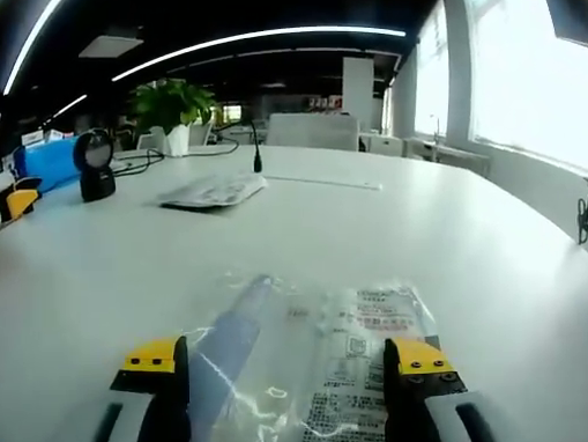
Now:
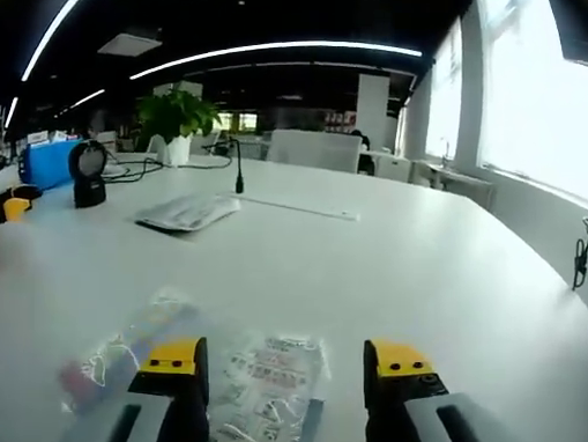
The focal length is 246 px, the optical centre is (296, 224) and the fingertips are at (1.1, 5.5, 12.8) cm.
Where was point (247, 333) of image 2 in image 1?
[341, 290]
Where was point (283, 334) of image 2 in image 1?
[373, 286]
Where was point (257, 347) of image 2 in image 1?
[355, 301]
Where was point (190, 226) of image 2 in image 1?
[225, 201]
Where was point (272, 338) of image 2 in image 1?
[365, 290]
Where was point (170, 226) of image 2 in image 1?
[203, 203]
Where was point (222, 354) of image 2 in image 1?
[324, 311]
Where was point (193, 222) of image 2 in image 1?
[228, 198]
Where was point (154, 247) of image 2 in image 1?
[188, 227]
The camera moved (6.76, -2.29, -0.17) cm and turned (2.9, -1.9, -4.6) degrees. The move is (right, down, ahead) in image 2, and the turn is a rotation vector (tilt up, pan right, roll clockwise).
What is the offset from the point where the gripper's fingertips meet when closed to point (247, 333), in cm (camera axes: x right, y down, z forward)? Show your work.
In image 1: (341, 290)
Lens distortion: small
With the camera's turn undone = (341, 290) rotated by (-2.9, 1.9, 4.6) degrees = (344, 308)
Shift in x = 344 - 247 = 97 px
Pixels from centre = 344 - 296 = 48 px
Depth = (focal length * move right - pixels from centre * move ahead) / shift = (246 * 6.76 - 48 * (-0.17)) / 97 = (1662.96 - (-8.16)) / 97 = 1671.12 / 97 = 17.2 cm
Right of the camera ≈ -3.7 cm
Down from the camera ≈ 8.4 cm
From the fingertips = (right, down, depth) - fingertips = (-3.7, 8.4, 17.2) - (1.1, 5.5, 12.8) = (-4.8, 2.9, 4.4) cm
If I closed now, would that point be between the fingertips? no
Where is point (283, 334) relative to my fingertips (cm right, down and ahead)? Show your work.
In image 1: (373, 286)
Lens distortion: small
With the camera's turn undone = (373, 286) rotated by (-2.9, 1.9, 4.6) degrees = (377, 307)
Shift in x = 377 - 283 = 94 px
Pixels from centre = 377 - 296 = 81 px
Depth = (focal length * move right - pixels from centre * move ahead) / shift = (246 * 6.76 - 81 * (-0.17)) / 94 = (1662.96 - (-13.77)) / 94 = 1676.73 / 94 = 17.8 cm
Right of the camera ≈ -1.0 cm
Down from the camera ≈ 8.7 cm
From the fingertips = (right, down, depth) - fingertips = (-1.0, 8.7, 17.8) - (1.1, 5.5, 12.8) = (-2.1, 3.2, 5.0) cm
If I closed now, would that point be between the fingertips? no
